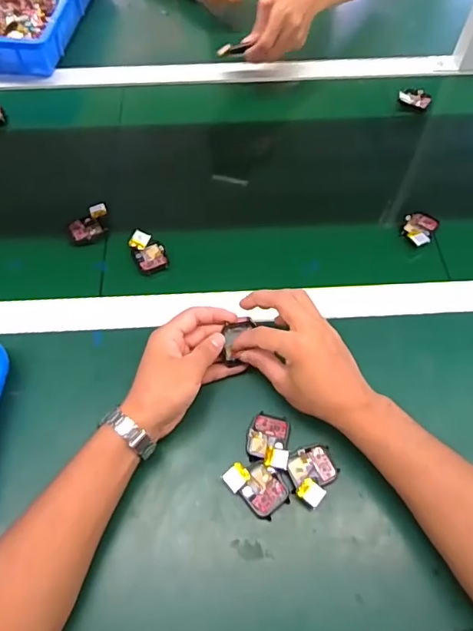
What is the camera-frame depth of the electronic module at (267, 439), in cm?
46.0
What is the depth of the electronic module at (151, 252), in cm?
57.3
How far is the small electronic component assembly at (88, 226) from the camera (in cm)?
59.7
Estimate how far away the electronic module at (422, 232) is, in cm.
59.4
